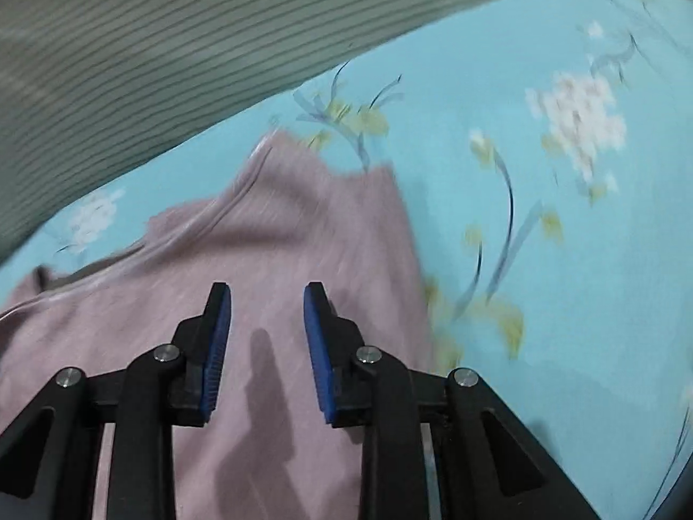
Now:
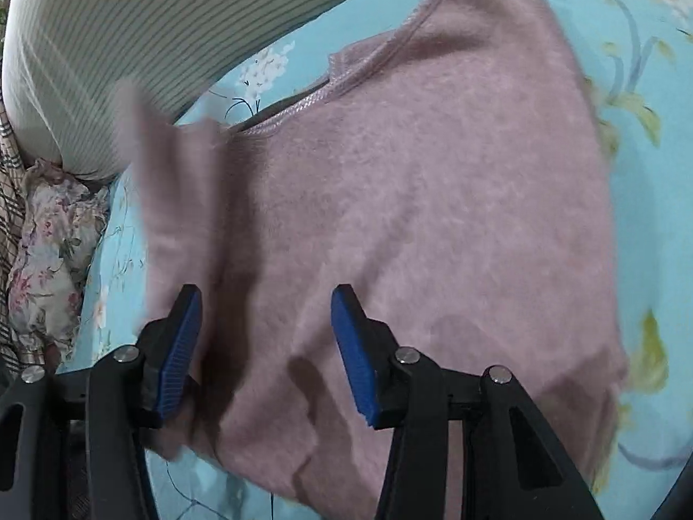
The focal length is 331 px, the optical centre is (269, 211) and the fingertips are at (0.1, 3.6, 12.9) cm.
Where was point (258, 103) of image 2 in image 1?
[83, 255]
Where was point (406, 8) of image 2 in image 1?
[227, 175]
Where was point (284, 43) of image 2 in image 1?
[115, 187]
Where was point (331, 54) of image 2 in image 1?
[150, 217]
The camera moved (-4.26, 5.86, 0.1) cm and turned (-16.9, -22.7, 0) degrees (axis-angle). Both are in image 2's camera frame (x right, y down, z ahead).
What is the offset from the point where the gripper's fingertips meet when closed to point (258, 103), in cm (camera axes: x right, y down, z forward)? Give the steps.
Same point in image 1: (83, 255)
Lens distortion: too large to triangulate
Depth ≈ 31.1 cm
Right of the camera ≈ -1.0 cm
Down from the camera ≈ -10.6 cm
Offset = (right, down, depth) − fingertips = (-1.0, -10.6, 31.1) − (0.1, 3.6, 12.9) = (-1.1, -14.2, 18.2) cm
Would the fingertips close on that exact spot? no
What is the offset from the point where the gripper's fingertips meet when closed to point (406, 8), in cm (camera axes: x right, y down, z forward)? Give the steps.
Same point in image 1: (227, 175)
Lens distortion: too large to triangulate
Depth ≈ 20.1 cm
Right of the camera ≈ 10.5 cm
Down from the camera ≈ -15.5 cm
Offset = (right, down, depth) − fingertips = (10.5, -15.5, 20.1) − (0.1, 3.6, 12.9) = (10.4, -19.1, 7.2) cm
Would the fingertips close on that exact spot? no
